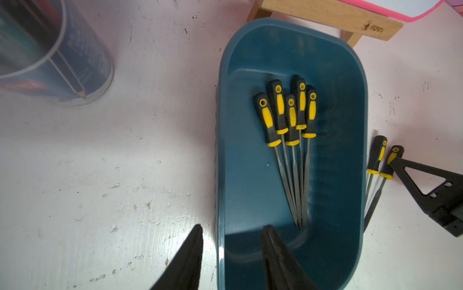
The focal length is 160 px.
gripper-frame in-plane TCP move to the wooden stand at pixel (357, 21):
Right: 14.0 centimeters; up: 11.9 centimeters
the wooden stand at pixel (357, 21) depth (from camera):
18.0 centimeters
fingertips to the shallow teal plastic storage box at pixel (272, 49) along approach axis:
12.7 centimeters
